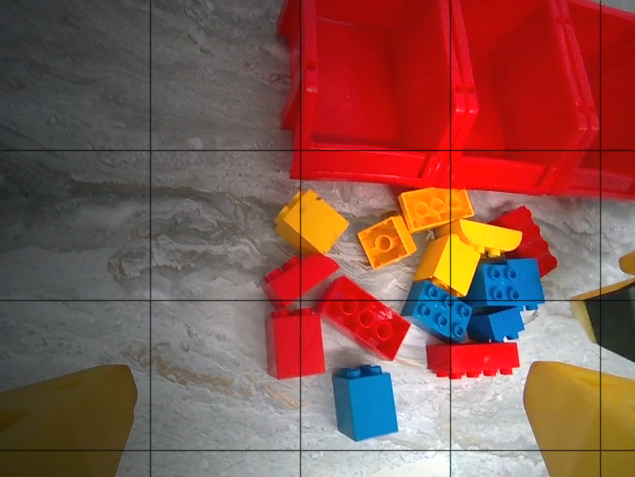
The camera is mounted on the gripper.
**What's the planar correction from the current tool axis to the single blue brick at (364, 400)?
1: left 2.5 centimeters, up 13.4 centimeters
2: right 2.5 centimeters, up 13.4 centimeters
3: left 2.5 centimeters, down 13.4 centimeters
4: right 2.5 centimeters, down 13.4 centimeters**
4

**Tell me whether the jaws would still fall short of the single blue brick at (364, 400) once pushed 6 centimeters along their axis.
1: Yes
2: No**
1

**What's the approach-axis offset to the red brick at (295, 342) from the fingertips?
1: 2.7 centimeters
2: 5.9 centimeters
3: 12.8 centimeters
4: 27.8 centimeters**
3

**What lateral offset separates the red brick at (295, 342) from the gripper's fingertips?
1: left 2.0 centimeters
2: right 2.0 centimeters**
1

